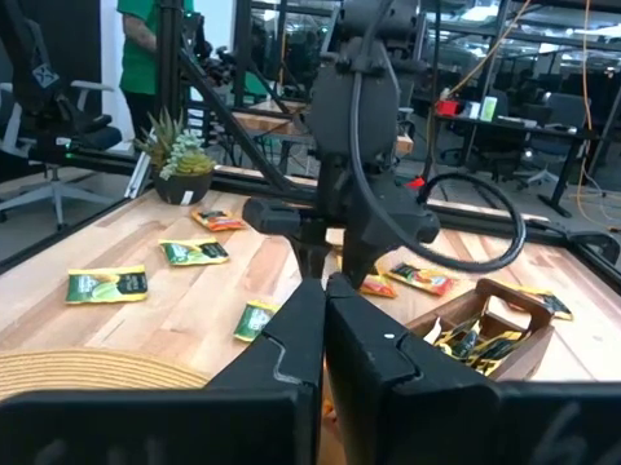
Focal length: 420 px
range delta the spot at pixel column 613, row 56 minus the spot at pixel column 488, row 402 (m) = 3.77
range delta the spot at pixel column 461, row 58 minus the spot at pixel column 69, row 215 (m) = 1.37
range delta the spot at pixel column 585, row 215 minus the spot at pixel column 32, row 227 (m) = 1.75
distance camera to the spot at pixel column 537, row 85 (m) = 3.91
